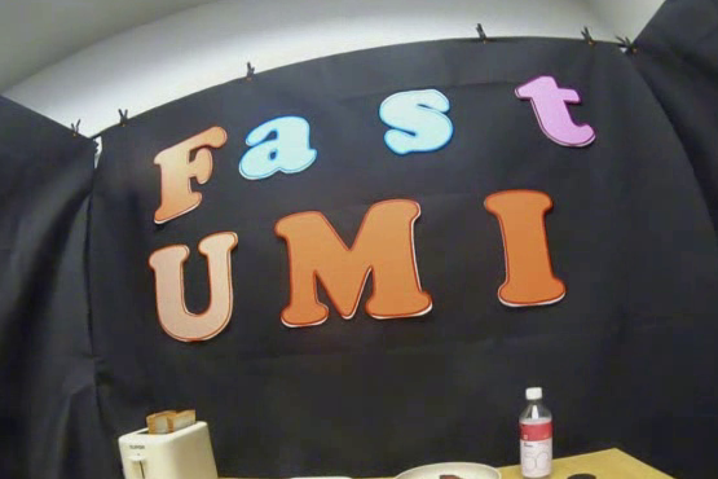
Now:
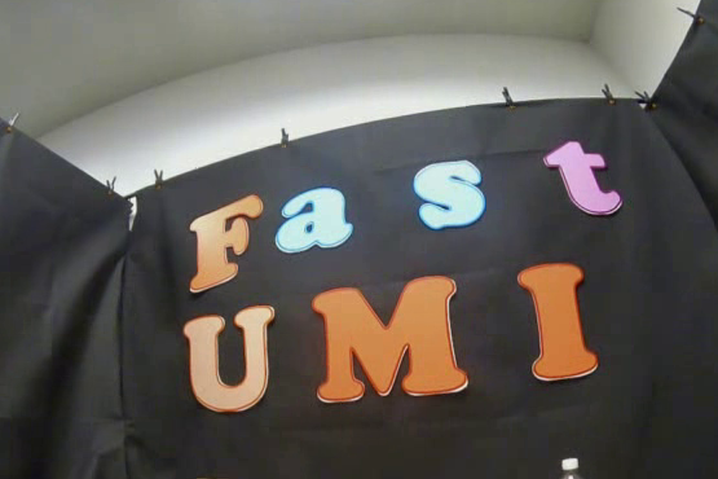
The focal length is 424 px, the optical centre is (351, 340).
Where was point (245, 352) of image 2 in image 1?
[209, 280]
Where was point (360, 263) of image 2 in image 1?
[323, 187]
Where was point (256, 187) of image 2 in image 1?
[220, 118]
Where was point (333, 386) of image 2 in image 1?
[296, 310]
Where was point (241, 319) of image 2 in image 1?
[205, 246]
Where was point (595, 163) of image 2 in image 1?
[569, 98]
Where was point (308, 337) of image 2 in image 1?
[271, 261]
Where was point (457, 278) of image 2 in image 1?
[422, 201]
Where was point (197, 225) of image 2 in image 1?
[161, 158]
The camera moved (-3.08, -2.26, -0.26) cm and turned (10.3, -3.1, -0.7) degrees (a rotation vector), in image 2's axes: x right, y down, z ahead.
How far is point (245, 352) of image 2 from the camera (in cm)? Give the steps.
Match in image 1: (209, 280)
Lens distortion: too large to triangulate
Estimated depth ≈ 105.3 cm
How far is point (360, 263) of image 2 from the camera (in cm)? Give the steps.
Match in image 1: (323, 187)
Lens distortion: too large to triangulate
Estimated depth ≈ 102.4 cm
